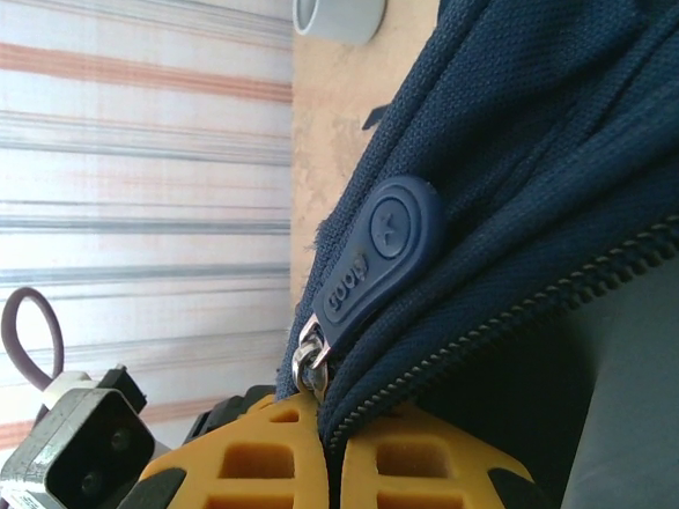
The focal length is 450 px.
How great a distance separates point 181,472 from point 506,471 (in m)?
0.045

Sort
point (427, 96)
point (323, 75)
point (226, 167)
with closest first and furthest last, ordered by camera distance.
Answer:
point (427, 96) < point (323, 75) < point (226, 167)

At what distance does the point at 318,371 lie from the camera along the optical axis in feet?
0.260

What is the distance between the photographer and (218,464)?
65 mm

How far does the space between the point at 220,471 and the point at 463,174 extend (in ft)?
0.182

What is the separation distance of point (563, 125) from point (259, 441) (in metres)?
0.065

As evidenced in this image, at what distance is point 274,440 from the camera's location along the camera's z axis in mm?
72

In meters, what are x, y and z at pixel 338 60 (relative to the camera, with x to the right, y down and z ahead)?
(-0.001, -0.232, 0.538)

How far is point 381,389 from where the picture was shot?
6.7 centimetres

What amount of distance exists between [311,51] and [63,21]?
0.336 metres

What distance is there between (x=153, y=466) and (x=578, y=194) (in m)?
0.068

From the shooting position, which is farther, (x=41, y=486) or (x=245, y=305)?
(x=245, y=305)

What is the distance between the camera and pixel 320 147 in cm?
59.6

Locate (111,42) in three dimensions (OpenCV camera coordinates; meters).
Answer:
(-0.320, -0.298, 0.626)

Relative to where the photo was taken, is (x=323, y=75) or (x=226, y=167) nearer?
(x=323, y=75)

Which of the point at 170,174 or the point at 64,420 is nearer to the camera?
the point at 64,420

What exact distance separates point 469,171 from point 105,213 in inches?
27.07

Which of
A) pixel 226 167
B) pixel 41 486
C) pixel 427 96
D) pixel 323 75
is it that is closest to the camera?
pixel 427 96

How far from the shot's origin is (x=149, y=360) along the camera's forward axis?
69.5cm

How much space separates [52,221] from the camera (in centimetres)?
62.6

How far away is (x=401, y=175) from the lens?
0.066 meters

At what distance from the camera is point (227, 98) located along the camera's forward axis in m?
0.701

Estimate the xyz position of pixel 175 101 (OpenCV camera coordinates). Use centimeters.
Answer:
(-24.6, -23.0, 67.2)
